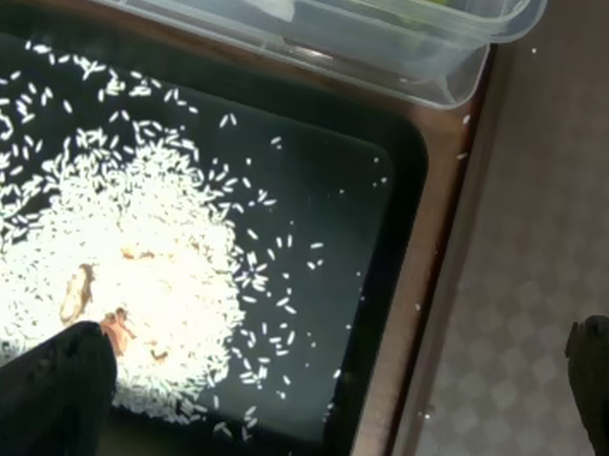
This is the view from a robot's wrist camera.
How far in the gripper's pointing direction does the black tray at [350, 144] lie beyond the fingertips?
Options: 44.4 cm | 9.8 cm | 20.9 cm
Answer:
20.9 cm
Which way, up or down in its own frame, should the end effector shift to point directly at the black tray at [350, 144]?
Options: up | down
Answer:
down
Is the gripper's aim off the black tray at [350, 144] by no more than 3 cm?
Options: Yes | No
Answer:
No
